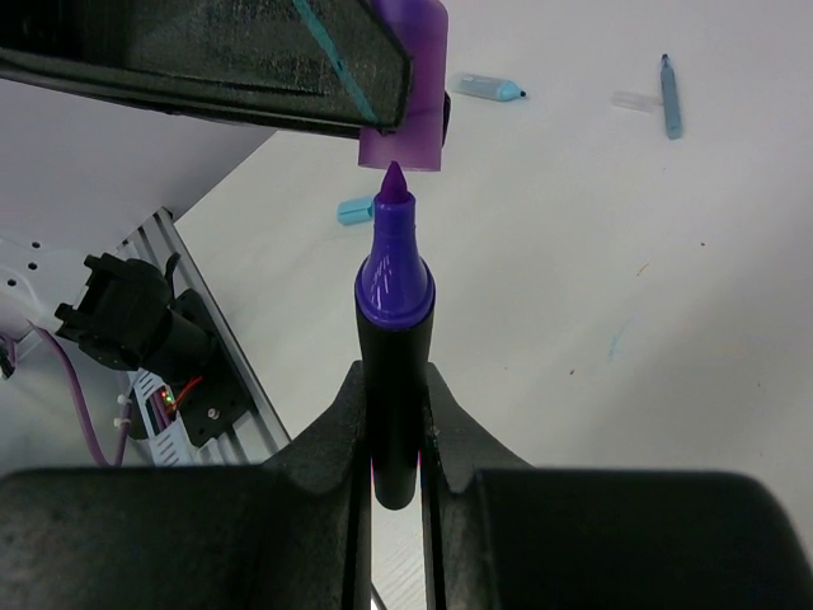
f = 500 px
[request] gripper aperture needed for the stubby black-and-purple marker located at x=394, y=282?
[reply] 0.6 in.
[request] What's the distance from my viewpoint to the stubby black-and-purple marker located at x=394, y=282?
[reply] 3.8 in.
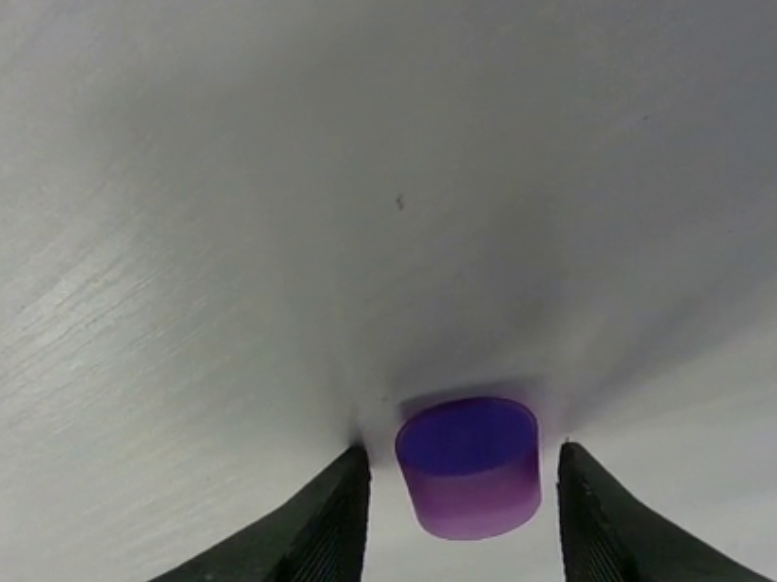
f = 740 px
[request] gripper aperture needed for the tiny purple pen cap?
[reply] 1.0 in.
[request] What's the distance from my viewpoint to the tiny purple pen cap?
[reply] 5.1 in.
